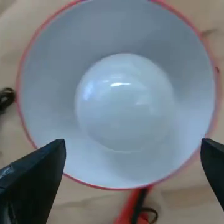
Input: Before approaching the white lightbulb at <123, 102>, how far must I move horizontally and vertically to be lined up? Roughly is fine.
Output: 0.01 meters to the left, 0.02 meters up.
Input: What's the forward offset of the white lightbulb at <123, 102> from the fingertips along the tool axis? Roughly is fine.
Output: 0.01 meters.
